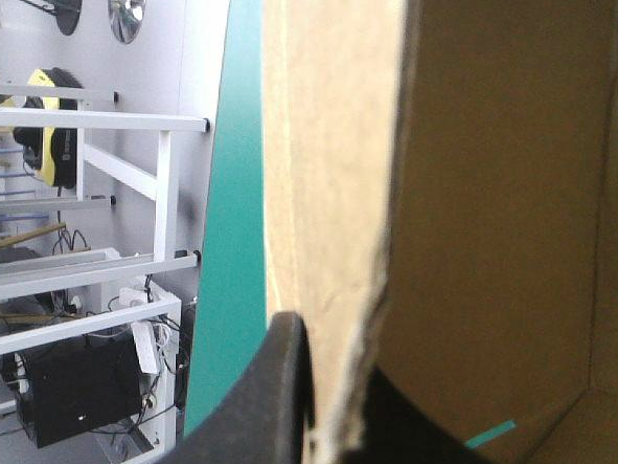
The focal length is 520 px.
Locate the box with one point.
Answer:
(330, 194)

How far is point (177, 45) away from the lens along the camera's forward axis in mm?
2033

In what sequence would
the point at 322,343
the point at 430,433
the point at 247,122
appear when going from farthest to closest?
the point at 247,122, the point at 322,343, the point at 430,433

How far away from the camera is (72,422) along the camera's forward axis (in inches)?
87.67

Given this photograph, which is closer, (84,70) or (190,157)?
(190,157)

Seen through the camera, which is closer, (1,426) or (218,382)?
(218,382)

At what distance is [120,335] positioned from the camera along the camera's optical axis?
2.23m

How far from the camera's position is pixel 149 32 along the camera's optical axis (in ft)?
7.18

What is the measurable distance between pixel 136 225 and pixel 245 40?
82.05 inches

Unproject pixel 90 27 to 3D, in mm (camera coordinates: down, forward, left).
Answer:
(-1054, 2640, 1126)

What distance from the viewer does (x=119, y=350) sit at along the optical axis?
2.26 m

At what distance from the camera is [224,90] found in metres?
0.46

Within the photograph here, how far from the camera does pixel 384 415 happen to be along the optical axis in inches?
2.97

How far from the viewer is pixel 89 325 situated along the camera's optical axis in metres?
1.93

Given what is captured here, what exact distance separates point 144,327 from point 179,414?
0.40 meters

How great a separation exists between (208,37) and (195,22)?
0.378 ft

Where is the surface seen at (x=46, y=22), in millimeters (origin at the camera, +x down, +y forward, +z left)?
(-1270, 3102, 1589)

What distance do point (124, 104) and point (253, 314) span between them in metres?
2.24
